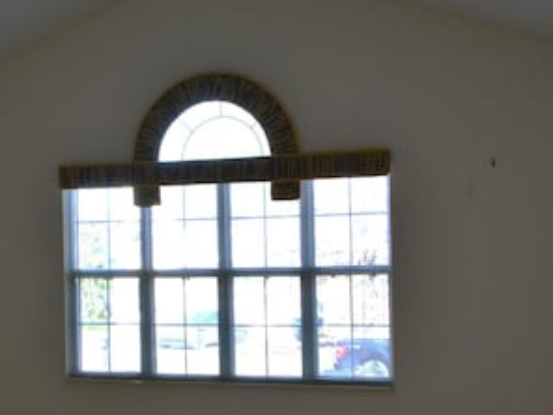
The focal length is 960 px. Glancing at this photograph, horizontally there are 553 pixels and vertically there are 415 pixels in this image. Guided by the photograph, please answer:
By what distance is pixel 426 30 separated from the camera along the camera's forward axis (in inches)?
235

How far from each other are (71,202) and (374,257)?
2.16 m

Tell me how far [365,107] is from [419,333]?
144cm

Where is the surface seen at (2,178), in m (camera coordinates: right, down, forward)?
(-1.94, -0.21, 6.75)

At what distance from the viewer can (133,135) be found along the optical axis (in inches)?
256

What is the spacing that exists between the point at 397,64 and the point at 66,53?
2.29 m

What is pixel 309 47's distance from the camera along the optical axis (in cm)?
619

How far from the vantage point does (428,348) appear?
5.90 meters

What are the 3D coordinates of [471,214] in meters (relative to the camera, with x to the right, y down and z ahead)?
(1.17, 0.04, 5.88)

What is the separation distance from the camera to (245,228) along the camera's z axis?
6355mm

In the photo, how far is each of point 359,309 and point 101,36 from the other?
254cm

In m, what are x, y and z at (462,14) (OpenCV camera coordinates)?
(1.09, -1.14, 5.83)

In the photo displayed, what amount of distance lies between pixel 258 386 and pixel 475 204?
1.78 meters

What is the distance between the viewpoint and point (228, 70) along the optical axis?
6325 millimetres

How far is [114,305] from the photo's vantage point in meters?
6.60

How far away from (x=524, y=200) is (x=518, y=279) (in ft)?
1.52

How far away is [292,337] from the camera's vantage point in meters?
6.22

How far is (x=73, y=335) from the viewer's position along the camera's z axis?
21.8 ft
